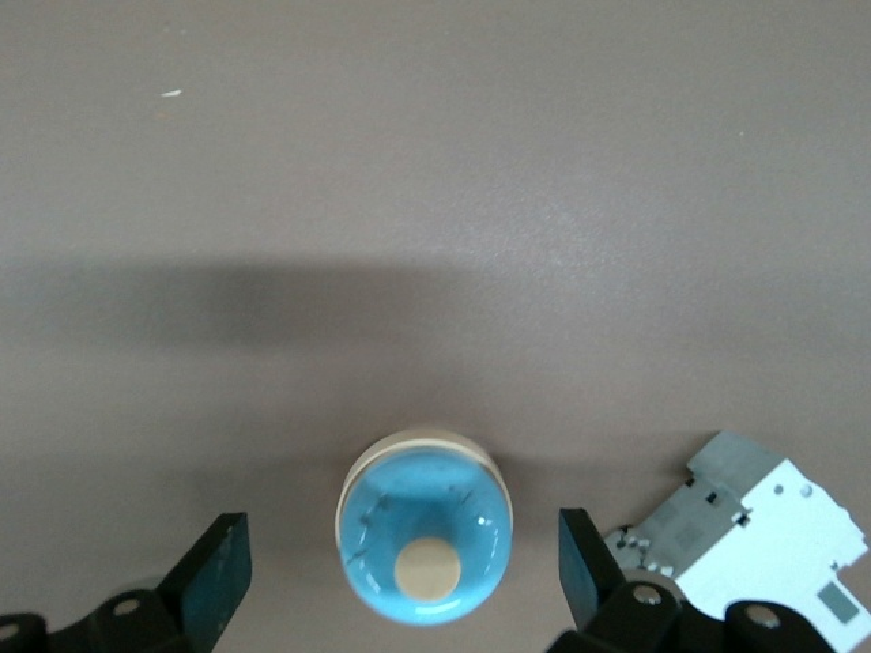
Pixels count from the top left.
- Relative to the hand, does the white breaker at (x=749, y=538) fall on the left or right?
- I'm going with right.
- Quick one: in the hand's frame, is the white breaker at (x=749, y=538) up or down from the tool line, and how far?
- Nudge it 8 millimetres down.
